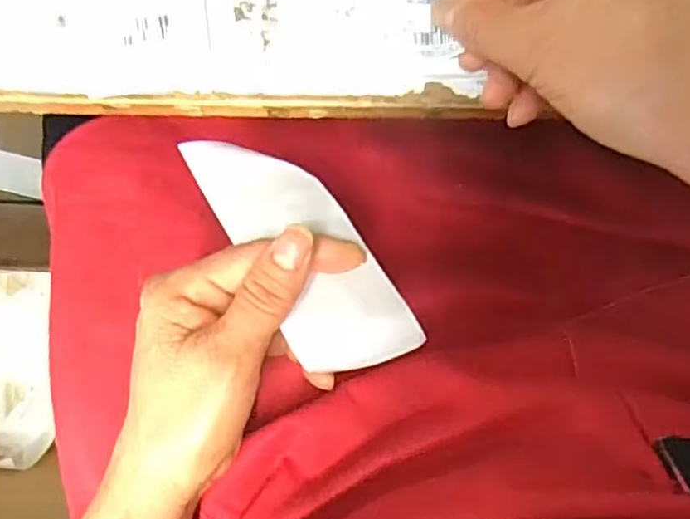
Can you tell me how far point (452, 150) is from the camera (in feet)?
1.410

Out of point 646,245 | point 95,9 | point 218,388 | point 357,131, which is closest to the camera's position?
point 218,388

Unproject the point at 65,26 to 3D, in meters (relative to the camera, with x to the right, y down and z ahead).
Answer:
(-0.128, -0.107, 0.303)

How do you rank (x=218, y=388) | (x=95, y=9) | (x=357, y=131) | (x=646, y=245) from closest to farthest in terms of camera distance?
(x=218, y=388)
(x=95, y=9)
(x=646, y=245)
(x=357, y=131)

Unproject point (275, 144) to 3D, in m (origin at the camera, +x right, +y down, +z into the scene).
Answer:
(-0.045, -0.075, 0.429)

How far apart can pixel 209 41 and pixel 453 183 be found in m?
0.184

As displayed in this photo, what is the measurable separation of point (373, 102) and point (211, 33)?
0.267ft

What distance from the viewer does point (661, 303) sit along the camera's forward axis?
341mm

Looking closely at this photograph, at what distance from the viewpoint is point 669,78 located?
0.212 meters

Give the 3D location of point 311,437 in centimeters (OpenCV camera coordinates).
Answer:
(-1.5, 8.1, 30.1)

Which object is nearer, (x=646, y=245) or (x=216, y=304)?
(x=216, y=304)

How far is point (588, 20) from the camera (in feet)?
0.728

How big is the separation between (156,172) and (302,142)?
0.102 meters

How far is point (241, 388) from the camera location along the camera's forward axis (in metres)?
0.251

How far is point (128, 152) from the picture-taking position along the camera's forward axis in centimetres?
37.9

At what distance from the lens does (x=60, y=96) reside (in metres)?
0.305

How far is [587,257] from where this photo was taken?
371 mm

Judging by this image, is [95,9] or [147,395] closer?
[147,395]

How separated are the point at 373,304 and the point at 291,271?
43mm

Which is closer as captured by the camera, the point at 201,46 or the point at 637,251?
the point at 201,46

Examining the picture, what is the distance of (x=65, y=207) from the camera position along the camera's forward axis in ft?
1.249

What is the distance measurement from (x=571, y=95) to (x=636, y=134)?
26 millimetres
